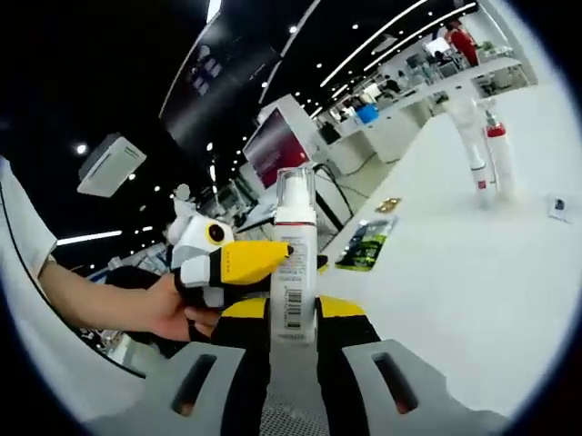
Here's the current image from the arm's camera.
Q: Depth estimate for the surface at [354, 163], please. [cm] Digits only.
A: 366.2
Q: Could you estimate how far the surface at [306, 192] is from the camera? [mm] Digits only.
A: 123
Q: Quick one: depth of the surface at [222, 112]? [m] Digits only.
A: 0.606
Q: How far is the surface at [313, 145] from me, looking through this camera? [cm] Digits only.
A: 431.7
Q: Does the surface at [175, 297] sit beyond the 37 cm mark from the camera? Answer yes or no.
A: no
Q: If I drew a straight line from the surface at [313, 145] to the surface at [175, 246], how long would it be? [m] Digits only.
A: 4.488
